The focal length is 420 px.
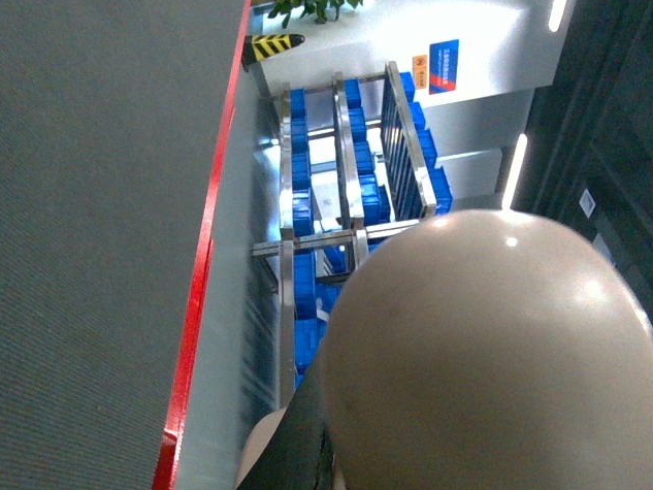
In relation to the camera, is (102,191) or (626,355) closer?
(626,355)

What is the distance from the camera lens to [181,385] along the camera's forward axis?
37.2 cm

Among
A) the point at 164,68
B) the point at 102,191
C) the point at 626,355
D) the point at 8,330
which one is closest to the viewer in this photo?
the point at 626,355

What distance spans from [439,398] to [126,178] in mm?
310

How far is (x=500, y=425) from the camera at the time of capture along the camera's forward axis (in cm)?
5.8

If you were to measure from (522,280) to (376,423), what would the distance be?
33mm

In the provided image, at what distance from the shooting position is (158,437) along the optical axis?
11.64 inches

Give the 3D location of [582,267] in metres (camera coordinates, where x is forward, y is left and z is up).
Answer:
(0.066, -0.041, -0.004)

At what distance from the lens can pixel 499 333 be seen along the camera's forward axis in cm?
6.1

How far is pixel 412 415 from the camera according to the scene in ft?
0.206

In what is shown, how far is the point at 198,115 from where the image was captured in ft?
1.569

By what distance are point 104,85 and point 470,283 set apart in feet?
1.082

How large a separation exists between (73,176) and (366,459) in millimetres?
262

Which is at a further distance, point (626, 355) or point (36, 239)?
point (36, 239)

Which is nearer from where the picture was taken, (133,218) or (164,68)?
(133,218)

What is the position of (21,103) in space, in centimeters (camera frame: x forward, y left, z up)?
(22.9, 16.6, 7.7)

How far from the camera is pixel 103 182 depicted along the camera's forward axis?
0.934 feet

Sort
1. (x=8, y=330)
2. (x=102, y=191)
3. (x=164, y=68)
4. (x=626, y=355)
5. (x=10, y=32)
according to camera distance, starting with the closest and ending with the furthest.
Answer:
(x=626, y=355) < (x=8, y=330) < (x=10, y=32) < (x=102, y=191) < (x=164, y=68)

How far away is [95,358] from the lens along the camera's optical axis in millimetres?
248

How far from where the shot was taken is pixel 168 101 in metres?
0.409

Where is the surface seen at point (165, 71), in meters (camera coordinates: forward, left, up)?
(0.417, 0.160, 0.173)

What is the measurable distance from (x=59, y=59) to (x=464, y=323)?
306 mm
